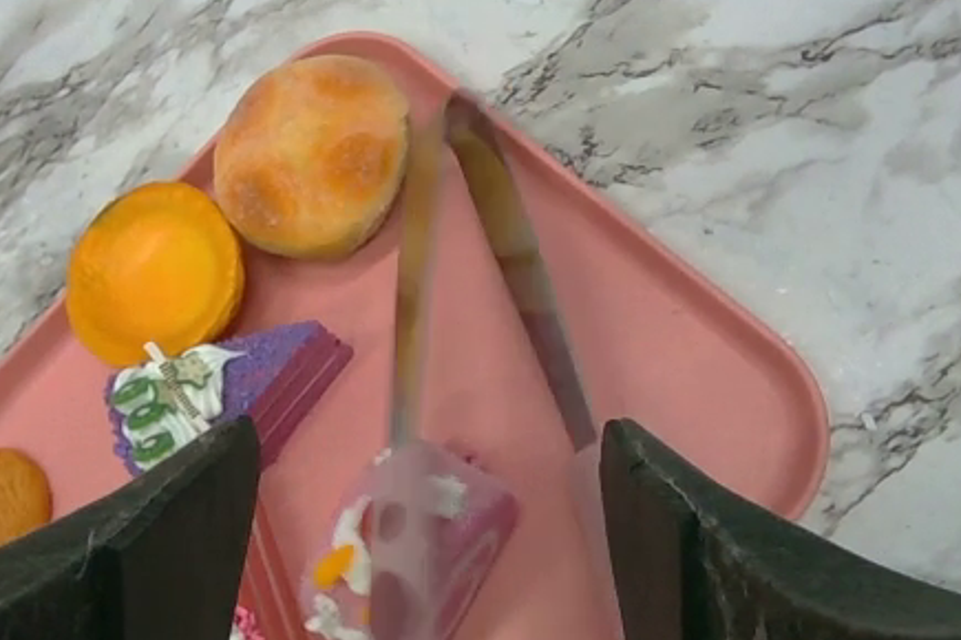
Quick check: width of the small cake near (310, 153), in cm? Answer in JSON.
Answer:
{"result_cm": 6.1}
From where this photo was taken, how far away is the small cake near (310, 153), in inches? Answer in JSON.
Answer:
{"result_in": 10.2}
